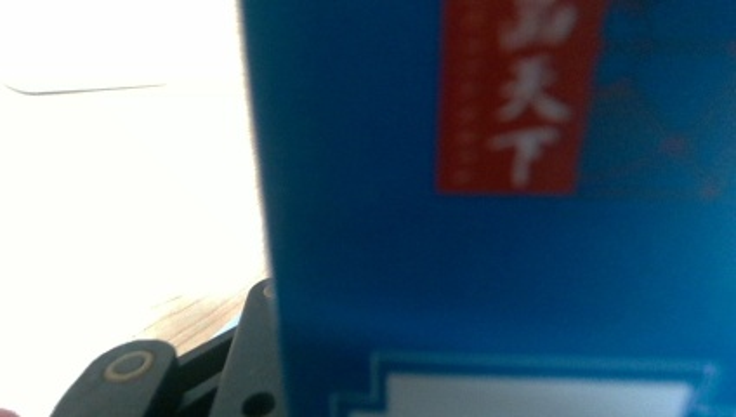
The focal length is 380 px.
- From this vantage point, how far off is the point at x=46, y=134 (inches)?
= 7.2
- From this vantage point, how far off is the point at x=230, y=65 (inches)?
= 12.1
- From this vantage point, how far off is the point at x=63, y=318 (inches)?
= 5.9
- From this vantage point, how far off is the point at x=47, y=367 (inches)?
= 5.5
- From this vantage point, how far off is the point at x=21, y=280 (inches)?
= 5.8
